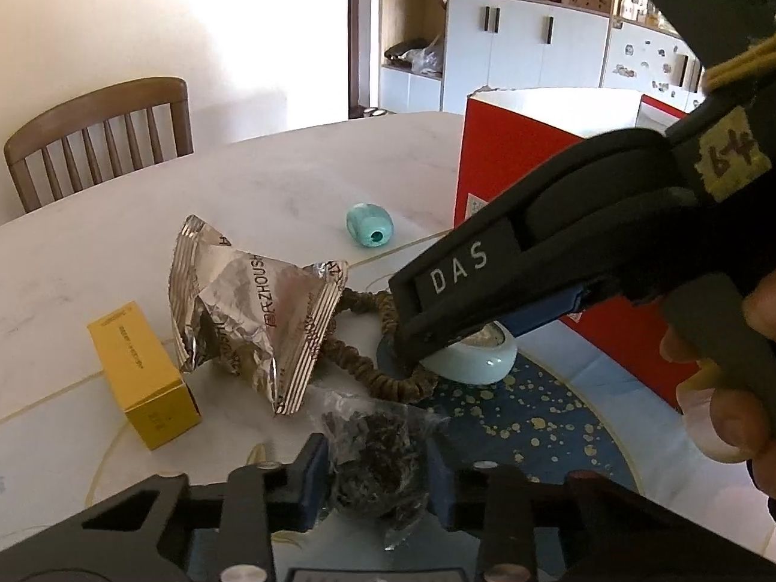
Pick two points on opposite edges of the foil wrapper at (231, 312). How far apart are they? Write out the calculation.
Real size ~ 7.7 cm
Edge pixels: (168, 293), (322, 341)
Size in the image = sqrt((322 - 168)**2 + (341 - 293)**2) = 161 px
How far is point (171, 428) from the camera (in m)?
0.18
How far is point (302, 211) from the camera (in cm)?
34.1
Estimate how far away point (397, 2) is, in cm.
237.8
